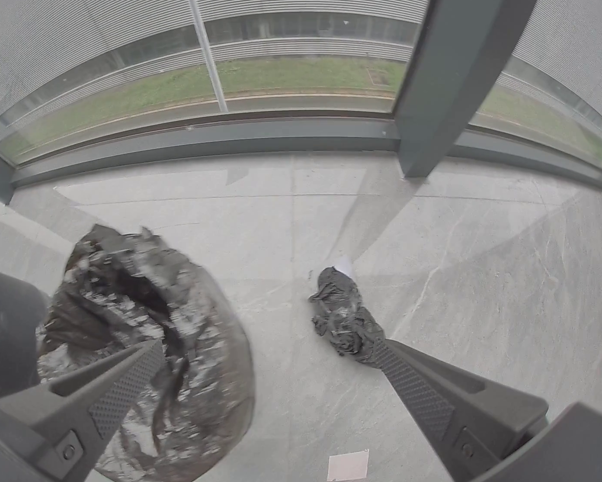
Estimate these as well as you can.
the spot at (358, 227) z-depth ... 17.9 inches
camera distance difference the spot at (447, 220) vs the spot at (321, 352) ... 4.1 inches
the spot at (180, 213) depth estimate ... 17.6 inches
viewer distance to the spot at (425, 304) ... 15.6 inches
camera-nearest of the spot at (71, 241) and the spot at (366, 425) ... The spot at (366, 425)
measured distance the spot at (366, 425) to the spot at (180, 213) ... 21.6 inches
